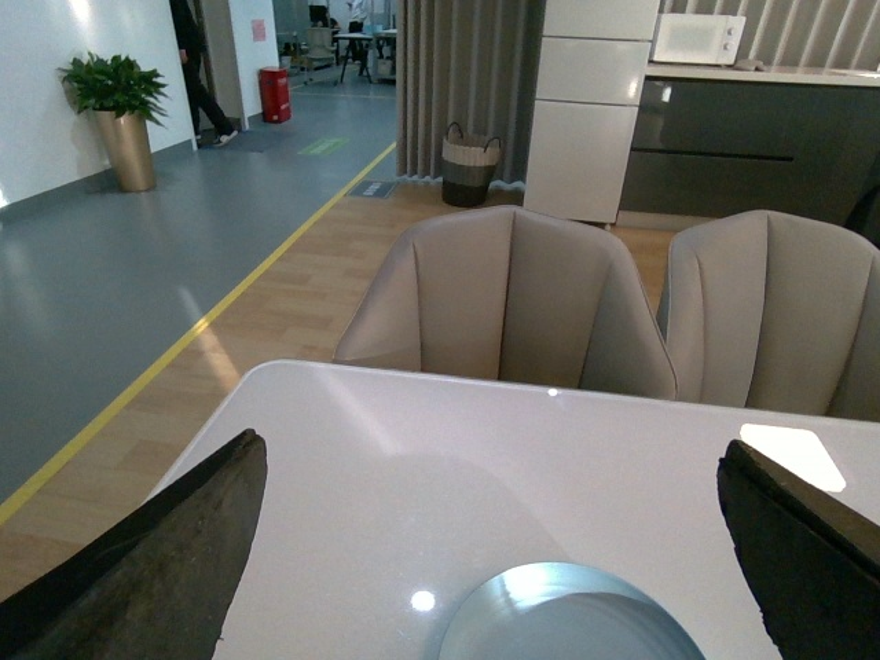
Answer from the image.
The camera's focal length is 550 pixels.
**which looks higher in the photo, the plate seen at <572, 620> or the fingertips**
The fingertips

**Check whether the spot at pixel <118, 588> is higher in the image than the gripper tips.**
No

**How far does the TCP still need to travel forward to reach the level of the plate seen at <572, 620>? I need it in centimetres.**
18.7 cm

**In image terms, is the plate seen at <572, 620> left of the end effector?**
No

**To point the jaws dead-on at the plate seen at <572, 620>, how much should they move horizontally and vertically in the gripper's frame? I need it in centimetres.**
Right 9.8 cm; down 34.5 cm

